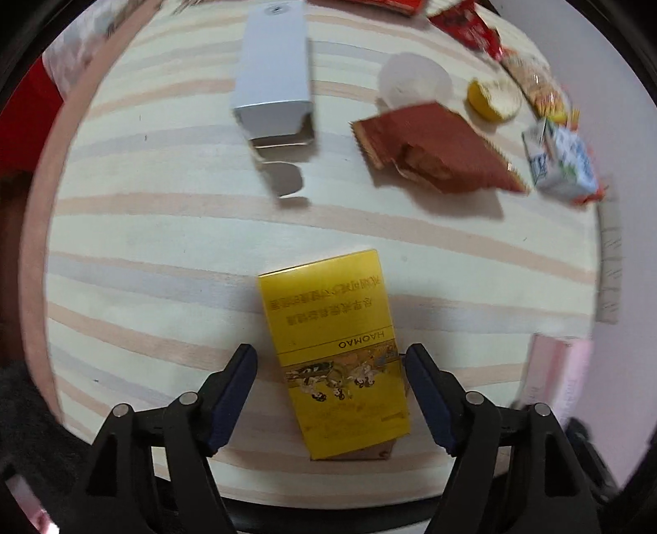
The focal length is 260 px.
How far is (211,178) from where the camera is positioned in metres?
0.13

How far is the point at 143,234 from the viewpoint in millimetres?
121

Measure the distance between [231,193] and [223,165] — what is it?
19 mm

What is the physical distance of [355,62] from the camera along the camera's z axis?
0.14m

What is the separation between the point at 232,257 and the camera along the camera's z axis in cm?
12.6

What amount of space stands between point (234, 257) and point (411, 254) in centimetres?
9.5

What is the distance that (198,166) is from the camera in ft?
0.41

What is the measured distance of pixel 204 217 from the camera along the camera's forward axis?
4.93 inches

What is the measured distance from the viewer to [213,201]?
0.414 ft

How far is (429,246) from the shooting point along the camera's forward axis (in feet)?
0.45

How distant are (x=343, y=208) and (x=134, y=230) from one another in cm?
12.6

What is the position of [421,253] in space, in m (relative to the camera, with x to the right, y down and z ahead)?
(0.051, -0.008, 0.135)

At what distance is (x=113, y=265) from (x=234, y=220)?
8.9cm

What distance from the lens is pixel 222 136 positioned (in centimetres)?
12.7

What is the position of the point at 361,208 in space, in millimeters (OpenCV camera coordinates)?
(17, -31, 133)

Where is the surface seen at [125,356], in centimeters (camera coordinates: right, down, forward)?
(-13.1, 5.5, 11.7)
